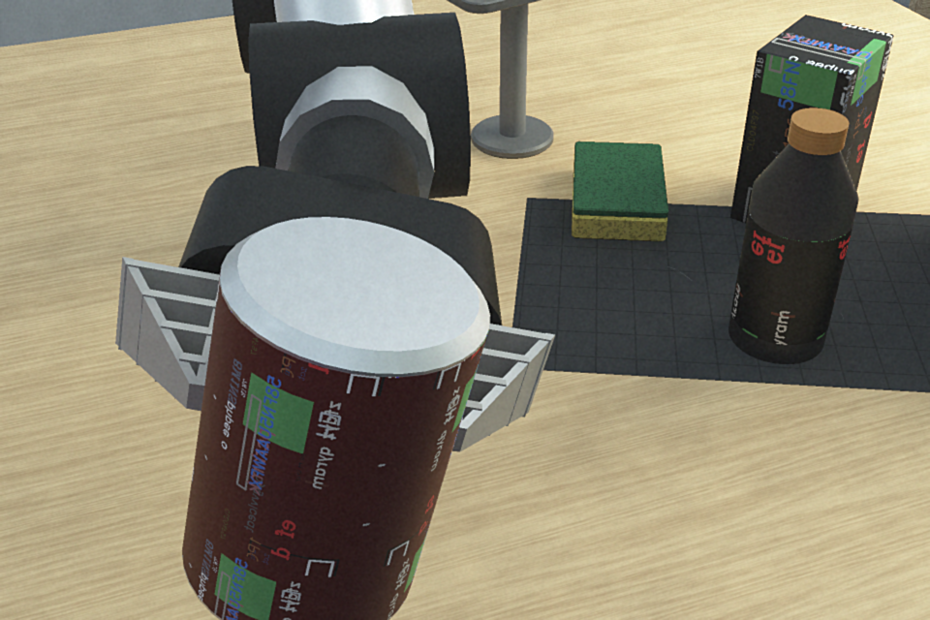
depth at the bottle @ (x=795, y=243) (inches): 23.2
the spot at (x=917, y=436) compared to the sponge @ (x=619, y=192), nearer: spot at (x=917, y=436)
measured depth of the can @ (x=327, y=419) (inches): 10.5
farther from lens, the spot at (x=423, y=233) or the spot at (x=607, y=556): spot at (x=607, y=556)
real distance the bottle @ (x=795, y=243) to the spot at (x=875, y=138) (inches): 13.3
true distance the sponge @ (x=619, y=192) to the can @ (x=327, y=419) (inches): 20.5
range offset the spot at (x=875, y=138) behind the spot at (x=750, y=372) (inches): 9.4
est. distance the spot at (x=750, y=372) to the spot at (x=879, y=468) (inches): 3.8
